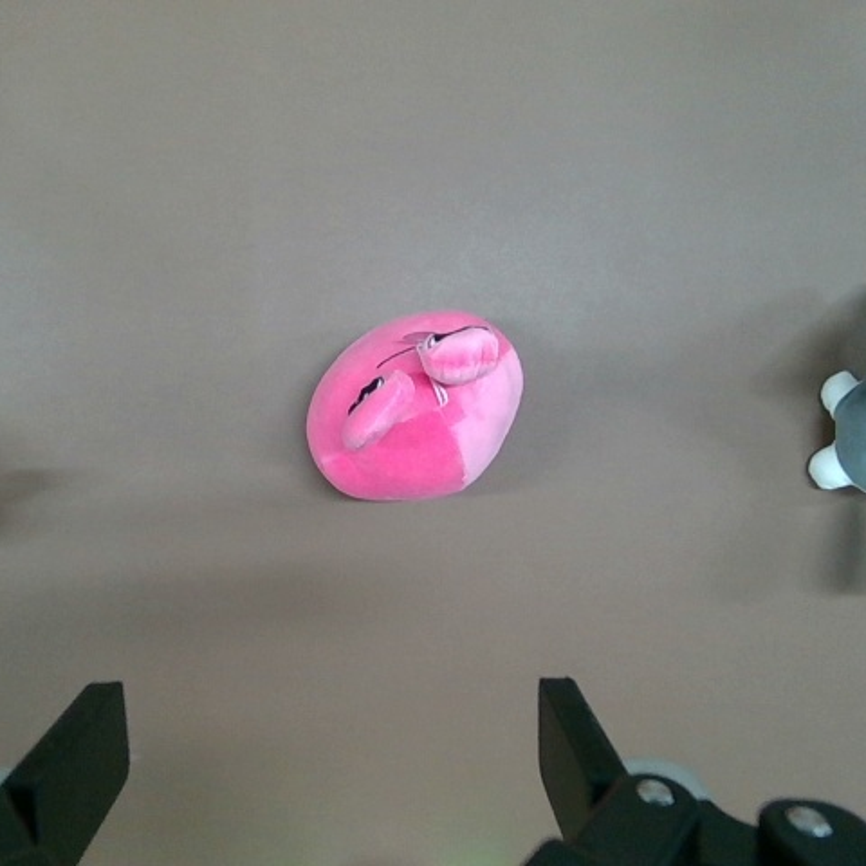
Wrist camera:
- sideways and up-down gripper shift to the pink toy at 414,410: 1.5 inches right; 1.5 inches up.
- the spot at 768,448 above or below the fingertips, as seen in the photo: Above.
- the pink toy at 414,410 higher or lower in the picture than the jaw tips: Higher.
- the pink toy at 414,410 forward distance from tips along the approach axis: 13.7 inches.
